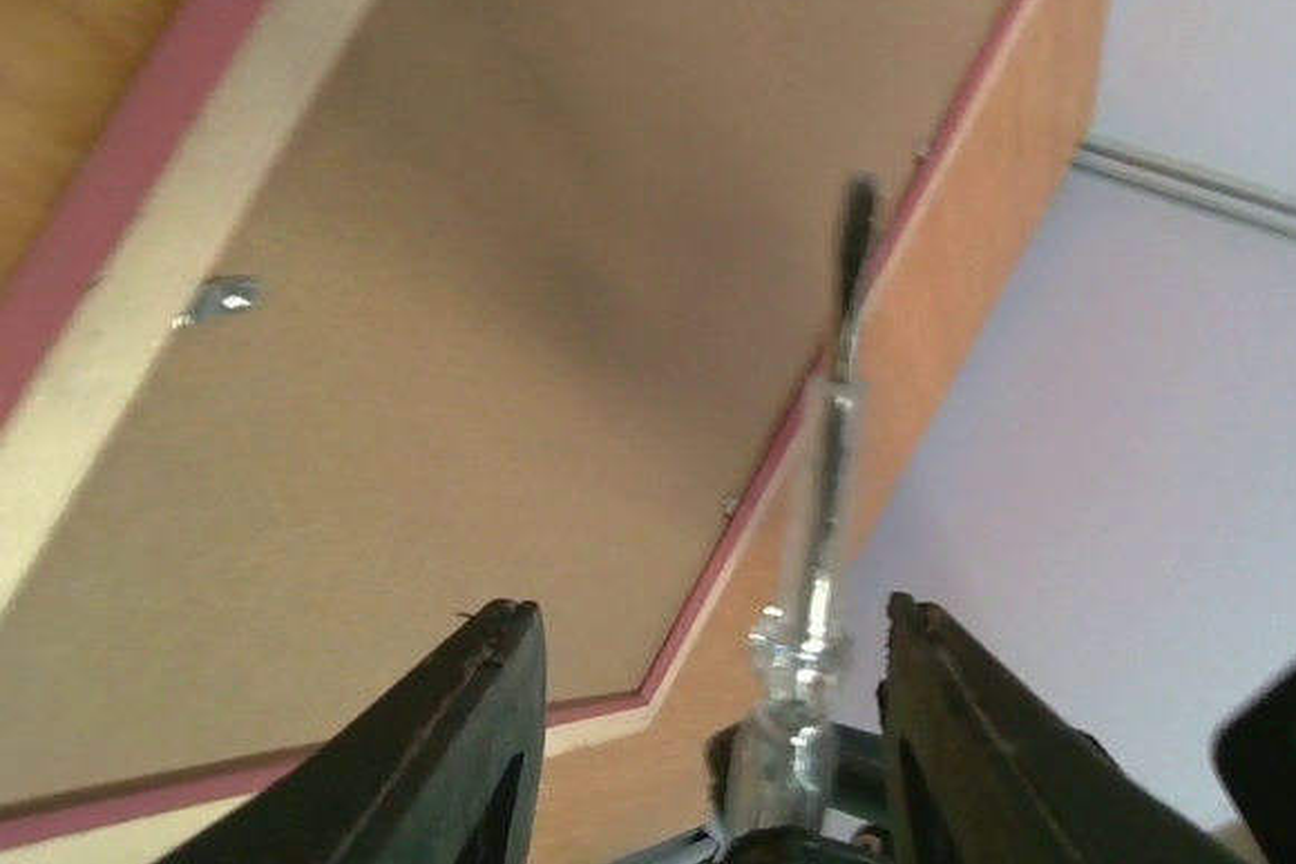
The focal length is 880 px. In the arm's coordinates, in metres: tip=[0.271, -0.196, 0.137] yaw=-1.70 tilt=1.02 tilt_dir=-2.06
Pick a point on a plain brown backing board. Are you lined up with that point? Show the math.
Plain brown backing board: at (539, 235)
Spot straight below the gripper: (162, 297)
Gap right in the picture ≈ 0.090 m
Gap up in the picture ≈ -0.048 m (measured in the arm's xy plane; from this camera angle, the point appears above the landing spot)
Picture right, in the arm's axes = (cos(yaw), sin(yaw)) = (cos(-1.70), sin(-1.70)) = (-0.129, -0.992)
Picture up, in the arm's axes = (-sin(yaw), cos(yaw)) = (0.992, -0.129)
Move = gap right · picture right + gap up · picture up = 0.090 · (-0.129, -0.992) + (-0.048) · (0.992, -0.129) = (-0.059, -0.083) m
New position = tip + move = (0.271, -0.196) + (-0.059, -0.083) = (0.212, -0.279) m
Distance to move = √((-0.059)² + (-0.083)²) = 0.102 m
Lined up (within 0.02 m)? 0.102 ≥ 0.02, so no
